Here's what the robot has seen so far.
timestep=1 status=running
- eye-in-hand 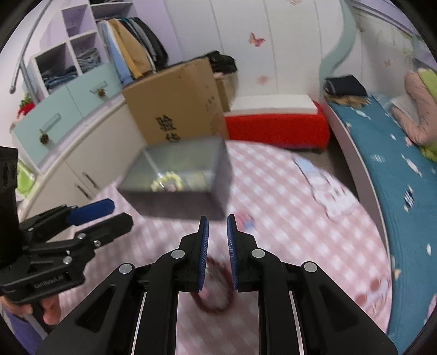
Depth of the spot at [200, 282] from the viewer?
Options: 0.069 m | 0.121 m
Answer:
0.069 m
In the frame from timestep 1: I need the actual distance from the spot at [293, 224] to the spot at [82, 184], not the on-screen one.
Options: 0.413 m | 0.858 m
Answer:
0.858 m
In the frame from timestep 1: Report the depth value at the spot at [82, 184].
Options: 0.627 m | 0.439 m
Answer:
0.627 m
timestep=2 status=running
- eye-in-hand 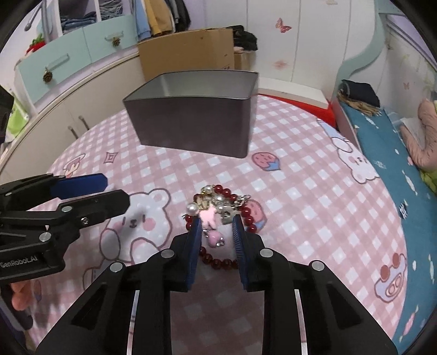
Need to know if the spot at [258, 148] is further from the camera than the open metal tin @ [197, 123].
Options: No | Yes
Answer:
Yes
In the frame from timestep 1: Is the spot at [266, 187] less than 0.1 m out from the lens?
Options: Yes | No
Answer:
No
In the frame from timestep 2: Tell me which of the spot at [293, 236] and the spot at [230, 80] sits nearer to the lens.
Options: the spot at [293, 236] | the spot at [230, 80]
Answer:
the spot at [293, 236]
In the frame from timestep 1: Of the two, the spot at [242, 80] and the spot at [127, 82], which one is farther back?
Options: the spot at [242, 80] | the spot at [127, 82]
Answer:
the spot at [242, 80]
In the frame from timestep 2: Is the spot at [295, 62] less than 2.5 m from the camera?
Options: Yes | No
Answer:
Yes
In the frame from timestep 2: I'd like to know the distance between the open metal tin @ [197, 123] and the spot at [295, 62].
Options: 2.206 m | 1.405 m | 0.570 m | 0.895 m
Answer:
1.405 m
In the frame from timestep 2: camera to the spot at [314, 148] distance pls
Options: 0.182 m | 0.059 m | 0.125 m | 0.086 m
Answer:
0.182 m
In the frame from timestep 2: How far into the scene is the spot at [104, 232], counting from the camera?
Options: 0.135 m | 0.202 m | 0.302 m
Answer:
0.135 m
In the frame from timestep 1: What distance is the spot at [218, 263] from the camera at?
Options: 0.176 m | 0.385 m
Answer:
0.176 m
